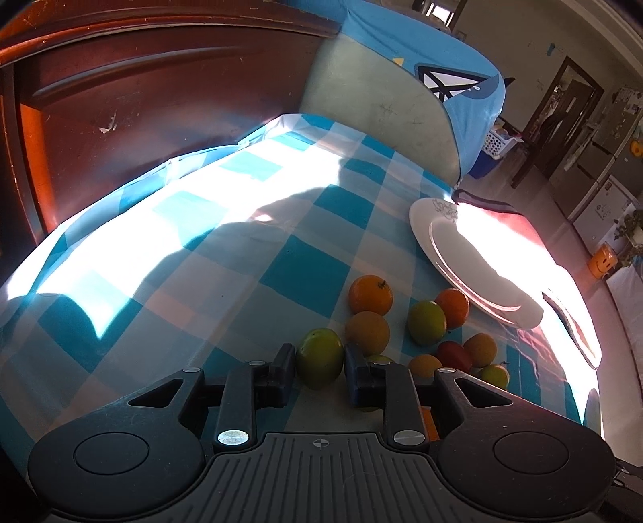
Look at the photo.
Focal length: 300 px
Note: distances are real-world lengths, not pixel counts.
* **measured distance the spot at (496, 237) to the spot at (472, 148):** 0.160 metres.
* **the spot at (496, 237) z distance from camera:** 0.378 metres.
* **the spot at (170, 106) distance to camera:** 0.193 metres.
* **the spot at (374, 198) camera range:** 0.333 metres.
* **the spot at (193, 135) camera distance:** 0.248 metres.
* **sensor-to-spot at (472, 148) distance:** 0.419 metres.
